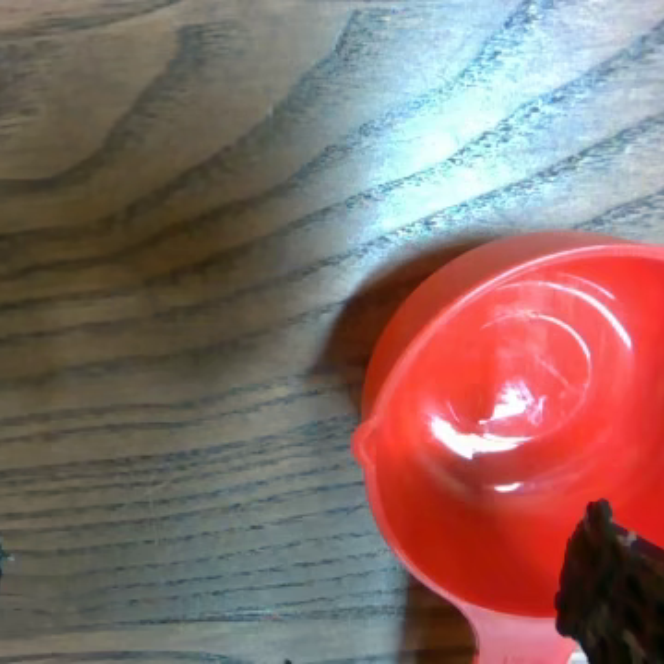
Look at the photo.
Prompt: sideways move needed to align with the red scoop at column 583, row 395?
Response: To be in line with the red scoop at column 583, row 395, the fingertips should slide 5.7cm to the right.

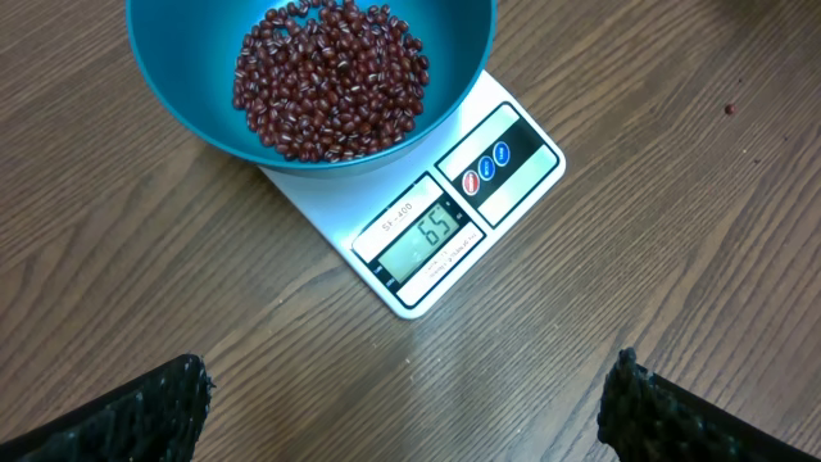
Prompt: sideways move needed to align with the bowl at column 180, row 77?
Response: To be in line with the bowl at column 180, row 77, the fingertips should slide 11.2cm to the left.

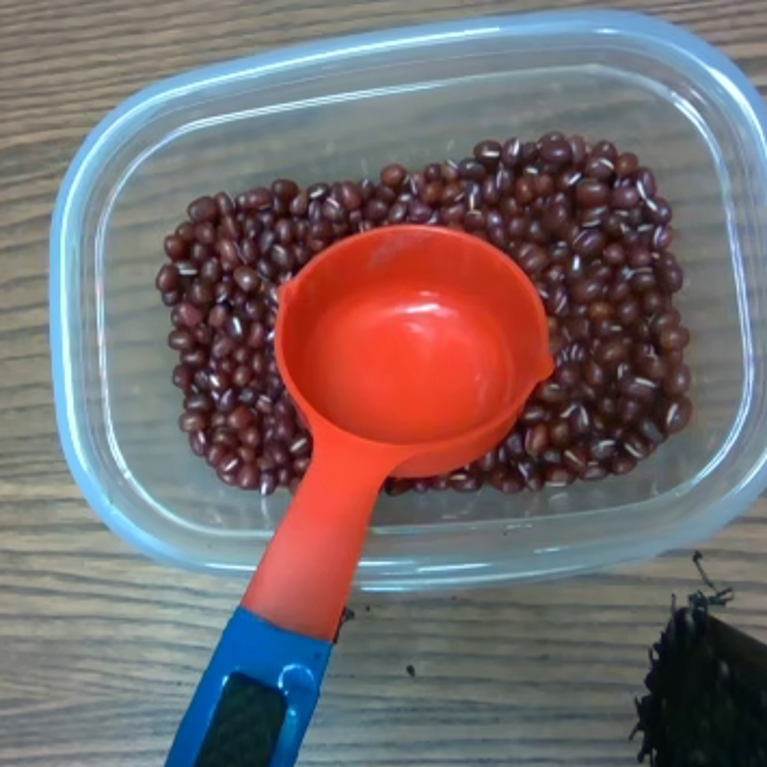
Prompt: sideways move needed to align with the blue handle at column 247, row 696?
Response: To be in line with the blue handle at column 247, row 696, the fingertips should slide 1.4cm to the left.

